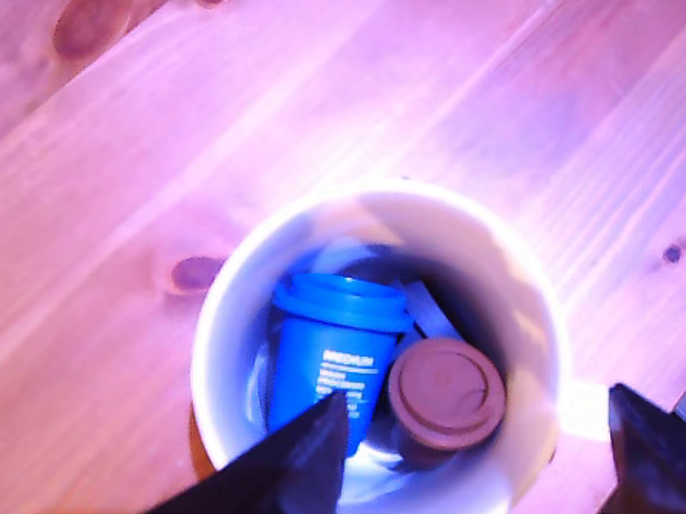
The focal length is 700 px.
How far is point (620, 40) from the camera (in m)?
0.273
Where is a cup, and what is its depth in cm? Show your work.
Pixel: (342, 321)
Endpoints: (278, 341), (383, 376)
Size in pixels = √((383 − 278)² + (376 − 341)²) = 111 px
True size ≈ 2.8 cm
Depth = focal length × true size ÷ size in pixels = 700 × 2.8 ÷ 111 = 17.7 cm
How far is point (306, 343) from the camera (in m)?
0.172
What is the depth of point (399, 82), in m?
0.253
